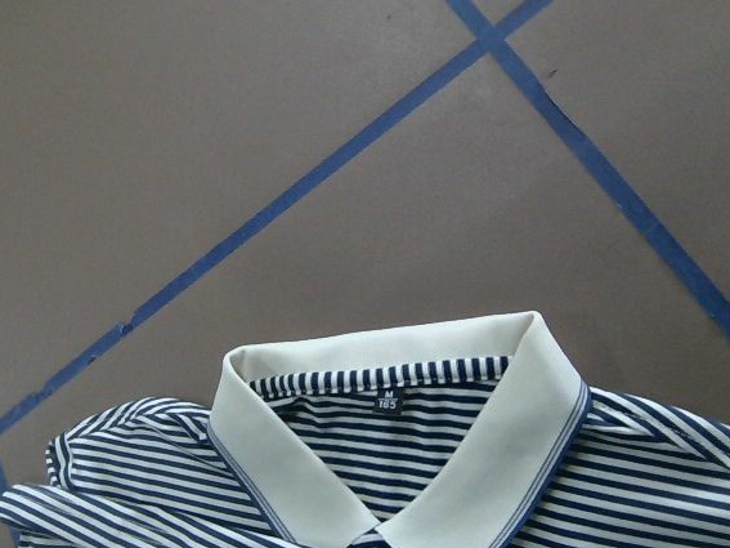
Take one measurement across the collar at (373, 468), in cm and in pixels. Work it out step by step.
Actual size ≈ 15.5 cm
Edge pixels: (247, 484), (569, 444)
Size in the image = √((569 - 247)² + (484 - 444)²) = 324 px
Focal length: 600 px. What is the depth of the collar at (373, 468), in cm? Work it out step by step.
Distance from the camera = focal length × actual size / size in the image = 600 × 15.5 / 324 = 28.7 cm
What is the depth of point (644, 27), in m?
0.286
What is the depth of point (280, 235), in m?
0.337
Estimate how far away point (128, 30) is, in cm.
40.7
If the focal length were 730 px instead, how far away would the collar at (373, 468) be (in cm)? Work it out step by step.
Distance from the camera = focal length × actual size / size in the image = 730 × 15.5 / 324 = 34.9 cm
